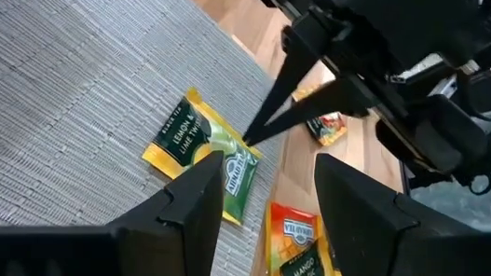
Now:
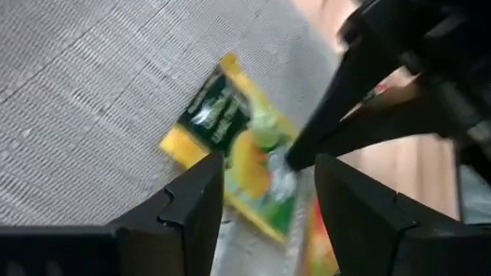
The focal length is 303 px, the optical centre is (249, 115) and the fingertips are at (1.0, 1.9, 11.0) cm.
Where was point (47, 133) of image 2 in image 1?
[74, 150]
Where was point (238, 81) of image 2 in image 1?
[199, 108]
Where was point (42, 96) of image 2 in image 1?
[72, 124]
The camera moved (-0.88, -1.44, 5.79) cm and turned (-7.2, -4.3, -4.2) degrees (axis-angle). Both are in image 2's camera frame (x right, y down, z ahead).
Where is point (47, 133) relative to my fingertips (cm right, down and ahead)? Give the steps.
In image 1: (74, 150)
Lens distortion: small
With the camera's turn undone = (74, 150) rotated by (7.2, 4.3, 4.2) degrees = (103, 100)
Disparity in x = 103 - 47 = 56 px
Pixels from centre = 103 - 249 = -146 px
Depth = (focal length * move right - pixels from centre * move ahead) / disparity = (303 * (-0.88) - (-146) * 5.79) / 56 = (-266.64 - (-845.34)) / 56 = 578.7 / 56 = 10.3 cm
Right of the camera = (x - centre x) * depth / focal length = (47 - 249) * 10.3 / 303 = -6.9 cm
Down from the camera = (y - centre y) * depth / focal length = (133 - 115) * 10.3 / 303 = 0.6 cm
Offset = (right, down, depth) - fingertips = (-6.9, 0.6, 10.3) - (1.0, 1.9, 11.0) = (-7.9, -1.3, -0.7) cm
Would closing now pinch that exact spot? no
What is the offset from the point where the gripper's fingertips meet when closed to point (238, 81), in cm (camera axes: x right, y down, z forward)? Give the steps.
In image 1: (199, 108)
Lens distortion: small, but the point shifts too little to triangulate reliably
Depth ≈ 15.5 cm
Right of the camera = (x - centre x) * depth / focal length = (238 - 249) * 15.5 / 303 = -0.6 cm
Down from the camera = (y - centre y) * depth / focal length = (81 - 115) * 15.5 / 303 = -1.7 cm
Offset = (right, down, depth) - fingertips = (-0.6, -1.7, 15.5) - (1.0, 1.9, 11.0) = (-1.6, -3.6, 4.5) cm
Would closing now pinch that exact spot? no
